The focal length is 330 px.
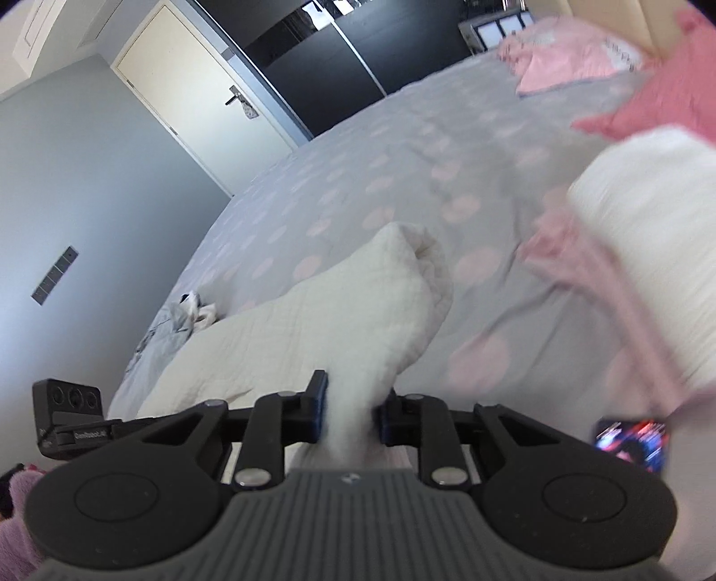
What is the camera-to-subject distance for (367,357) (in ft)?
0.401

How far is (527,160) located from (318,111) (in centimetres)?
224.9

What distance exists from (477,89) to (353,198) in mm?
590

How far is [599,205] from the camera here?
0.248 metres

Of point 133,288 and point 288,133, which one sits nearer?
point 133,288

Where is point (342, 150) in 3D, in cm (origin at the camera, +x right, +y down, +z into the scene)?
(-4.0, -55.3, 114.9)

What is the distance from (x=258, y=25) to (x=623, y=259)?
2.689m

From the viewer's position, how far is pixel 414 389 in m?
0.363

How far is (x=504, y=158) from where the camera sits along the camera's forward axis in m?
0.546

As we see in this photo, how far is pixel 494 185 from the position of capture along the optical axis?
20.17 inches

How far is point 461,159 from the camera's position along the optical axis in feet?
2.074

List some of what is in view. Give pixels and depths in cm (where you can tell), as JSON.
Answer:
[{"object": "door", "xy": [193, 98], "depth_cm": 217.1}, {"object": "cream garment", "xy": [358, 313]}]

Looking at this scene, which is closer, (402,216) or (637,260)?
(637,260)

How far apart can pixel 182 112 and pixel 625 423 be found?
3.170 metres

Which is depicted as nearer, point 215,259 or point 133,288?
point 215,259

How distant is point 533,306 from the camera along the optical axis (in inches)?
13.19

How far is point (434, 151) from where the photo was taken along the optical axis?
71.8cm

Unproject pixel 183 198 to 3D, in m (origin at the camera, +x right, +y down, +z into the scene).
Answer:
(-1.386, -0.835, 2.396)
